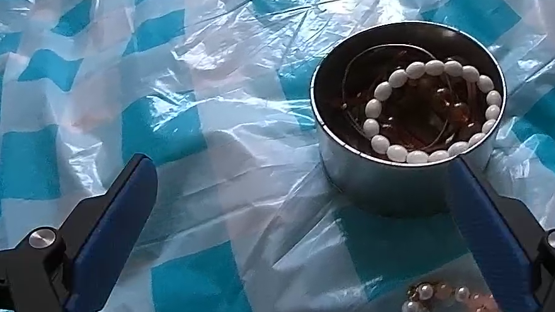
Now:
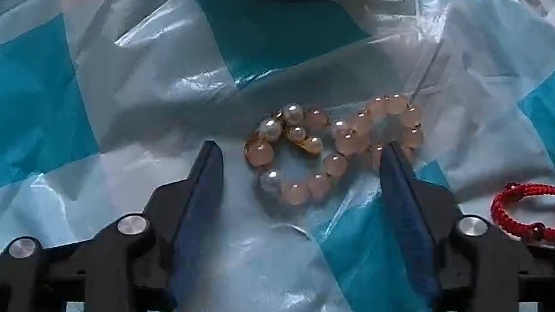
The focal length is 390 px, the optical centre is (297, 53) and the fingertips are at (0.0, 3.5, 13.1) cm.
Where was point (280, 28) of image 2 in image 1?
[404, 246]
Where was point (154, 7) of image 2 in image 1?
[302, 235]
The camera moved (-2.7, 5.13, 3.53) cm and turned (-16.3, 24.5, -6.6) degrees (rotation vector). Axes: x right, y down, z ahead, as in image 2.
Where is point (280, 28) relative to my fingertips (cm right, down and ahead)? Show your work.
In image 1: (404, 246)
Lens distortion: too large to triangulate
Depth by eye ≈ 15.1 cm
Right of the camera = (x - centre x) * depth / focal length = (280 - 297) * 15.1 / 390 = -0.7 cm
Down from the camera = (y - centre y) * depth / focal length = (28 - 53) * 15.1 / 390 = -1.0 cm
From the fingertips = (right, down, depth) - fingertips = (-0.7, -1.0, 15.1) - (0.0, 3.5, 13.1) = (-0.7, -4.5, 2.0) cm
Would the fingertips close on that exact spot? no
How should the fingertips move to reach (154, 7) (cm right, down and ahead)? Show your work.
In image 1: (302, 235)
Lens distortion: too large to triangulate
Depth by eye ≈ 14.1 cm
Right of the camera ≈ -5.5 cm
Down from the camera ≈ -1.8 cm
From the fingertips = (right, down, depth) - fingertips = (-5.5, -1.8, 14.1) - (0.0, 3.5, 13.1) = (-5.5, -5.3, 1.0) cm
Would the fingertips close on that exact spot? no
